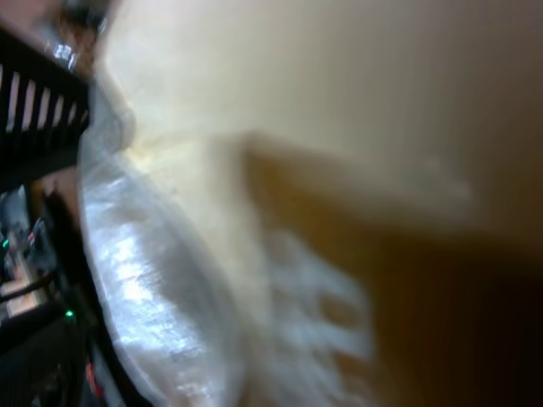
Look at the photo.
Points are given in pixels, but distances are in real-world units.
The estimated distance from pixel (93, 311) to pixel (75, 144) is 9.2 inches.
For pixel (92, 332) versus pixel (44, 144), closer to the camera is pixel (44, 144).
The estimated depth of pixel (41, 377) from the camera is 2.6 inches.
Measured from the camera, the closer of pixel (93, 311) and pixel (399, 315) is pixel (399, 315).
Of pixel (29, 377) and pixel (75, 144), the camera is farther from pixel (75, 144).
